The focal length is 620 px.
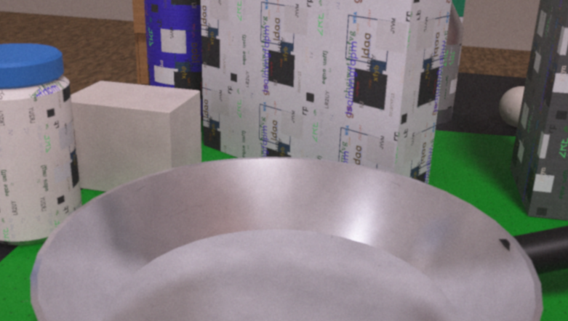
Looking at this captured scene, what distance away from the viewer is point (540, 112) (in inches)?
17.40

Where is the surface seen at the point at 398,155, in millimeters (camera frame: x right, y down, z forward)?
(79, -3, 432)

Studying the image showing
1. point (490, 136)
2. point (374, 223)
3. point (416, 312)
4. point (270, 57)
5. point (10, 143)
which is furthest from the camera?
point (490, 136)

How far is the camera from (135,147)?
1.462 feet

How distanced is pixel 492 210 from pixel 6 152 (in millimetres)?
331

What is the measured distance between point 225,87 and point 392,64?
0.540 ft

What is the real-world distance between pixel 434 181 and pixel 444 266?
0.510 feet

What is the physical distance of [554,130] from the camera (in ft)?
1.390

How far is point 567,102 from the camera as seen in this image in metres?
0.415

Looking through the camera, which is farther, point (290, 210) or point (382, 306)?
point (290, 210)

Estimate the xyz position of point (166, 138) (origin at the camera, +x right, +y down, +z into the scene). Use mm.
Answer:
(-82, -16, 437)

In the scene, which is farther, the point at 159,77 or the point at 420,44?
the point at 159,77

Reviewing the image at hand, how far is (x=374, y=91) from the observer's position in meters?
0.427

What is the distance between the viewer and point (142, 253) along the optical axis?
367mm

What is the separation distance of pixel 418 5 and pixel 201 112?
28.3 centimetres

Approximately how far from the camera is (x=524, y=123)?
0.491 meters

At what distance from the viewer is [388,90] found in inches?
16.52
